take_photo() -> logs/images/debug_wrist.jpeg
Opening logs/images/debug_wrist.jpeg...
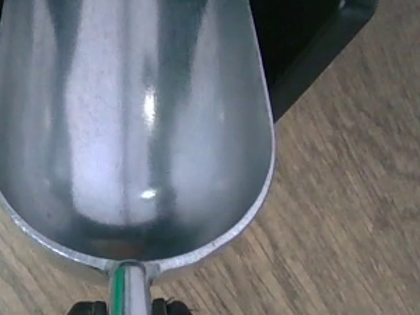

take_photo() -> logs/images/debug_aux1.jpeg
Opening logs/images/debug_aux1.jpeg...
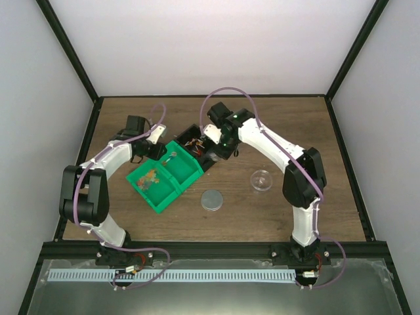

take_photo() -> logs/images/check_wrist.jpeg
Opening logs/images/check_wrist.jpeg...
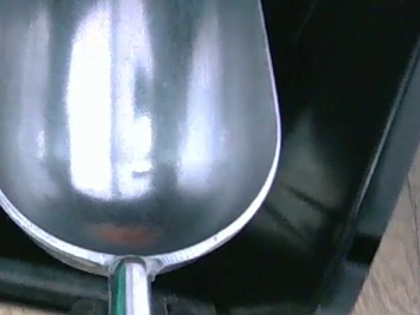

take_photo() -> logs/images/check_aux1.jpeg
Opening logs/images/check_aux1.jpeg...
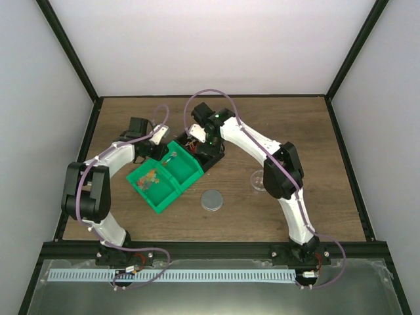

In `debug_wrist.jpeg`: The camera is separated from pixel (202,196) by 11 centimeters.
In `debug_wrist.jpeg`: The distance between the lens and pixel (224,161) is 12 centimeters.
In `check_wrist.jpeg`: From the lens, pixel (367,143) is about 12 centimeters away.
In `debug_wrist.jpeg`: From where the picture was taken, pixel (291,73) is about 16 centimeters away.
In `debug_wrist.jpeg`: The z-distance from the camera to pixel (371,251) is 24 centimeters.
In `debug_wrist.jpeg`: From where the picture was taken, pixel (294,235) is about 23 centimeters away.
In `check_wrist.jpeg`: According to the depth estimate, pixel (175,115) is 12 centimeters from the camera.
